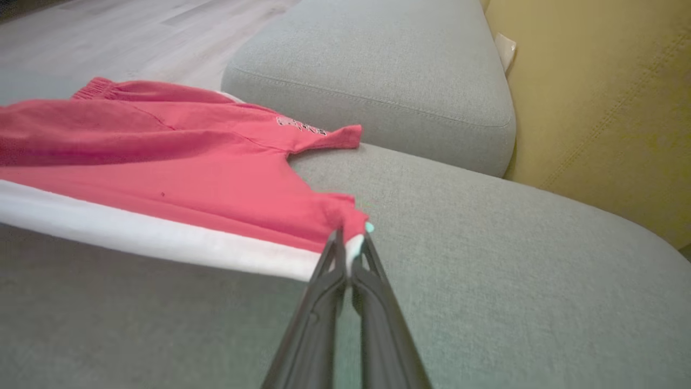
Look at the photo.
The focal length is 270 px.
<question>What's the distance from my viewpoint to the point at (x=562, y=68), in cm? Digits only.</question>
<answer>41.4</answer>
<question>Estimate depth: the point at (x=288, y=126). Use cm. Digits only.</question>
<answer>26.5</answer>
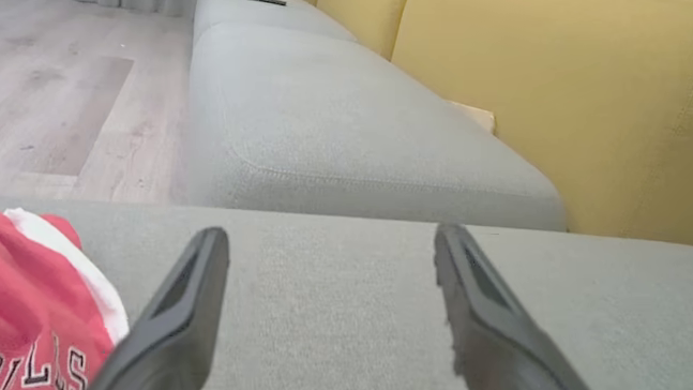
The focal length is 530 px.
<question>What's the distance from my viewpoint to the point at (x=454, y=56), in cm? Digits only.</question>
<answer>134.1</answer>
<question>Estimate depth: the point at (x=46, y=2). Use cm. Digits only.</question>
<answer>303.2</answer>
